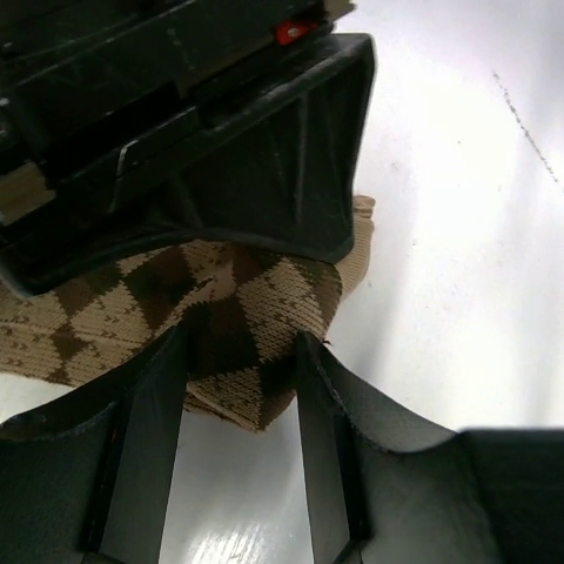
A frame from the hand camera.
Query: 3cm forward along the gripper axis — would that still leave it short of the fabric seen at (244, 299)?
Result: No
